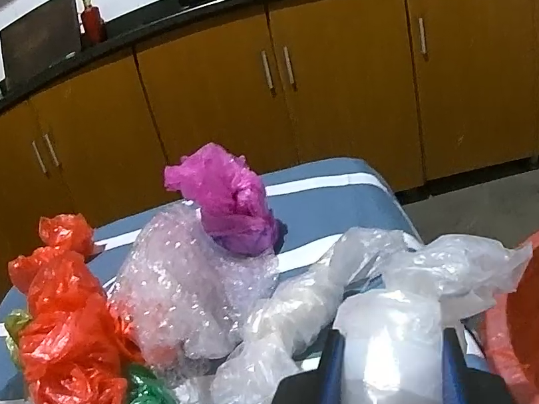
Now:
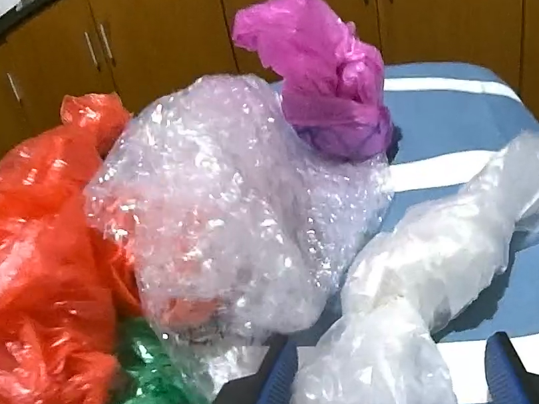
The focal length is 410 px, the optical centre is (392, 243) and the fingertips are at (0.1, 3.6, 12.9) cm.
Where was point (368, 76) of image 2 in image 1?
[254, 197]
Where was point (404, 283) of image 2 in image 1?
[273, 325]
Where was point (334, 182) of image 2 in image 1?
[239, 272]
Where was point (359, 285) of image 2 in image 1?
[249, 327]
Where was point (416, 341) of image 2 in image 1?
[278, 353]
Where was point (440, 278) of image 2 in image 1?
[292, 321]
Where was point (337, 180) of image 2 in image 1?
[241, 270]
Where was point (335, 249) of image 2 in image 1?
[241, 315]
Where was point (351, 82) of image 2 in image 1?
[243, 203]
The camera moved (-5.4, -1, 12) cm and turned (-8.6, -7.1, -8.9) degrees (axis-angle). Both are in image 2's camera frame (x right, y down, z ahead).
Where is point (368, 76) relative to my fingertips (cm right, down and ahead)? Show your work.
Same point in image 1: (254, 197)
Lens distortion: too large to triangulate
Depth ≈ 22.7 cm
Right of the camera ≈ -1.4 cm
Down from the camera ≈ -9.8 cm
From the fingertips = (right, down, depth) − fingertips = (-1.4, -9.8, 22.7) − (0.1, 3.6, 12.9) = (-1.5, -13.4, 9.8) cm
Would the fingertips close on that exact spot? no
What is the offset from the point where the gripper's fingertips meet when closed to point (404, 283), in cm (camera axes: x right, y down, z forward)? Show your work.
Same point in image 1: (273, 325)
Lens distortion: too large to triangulate
Depth ≈ 14.1 cm
Right of the camera = (x − centre x) × depth / focal length = (404 − 392) × 14.1 / 410 = 0.4 cm
Down from the camera = (y − centre y) × depth / focal length = (283 − 243) × 14.1 / 410 = 1.4 cm
From the fingertips = (right, down, depth) − fingertips = (0.4, 1.4, 14.1) − (0.1, 3.6, 12.9) = (0.3, -2.2, 1.2) cm
Would the fingertips close on that exact spot? no
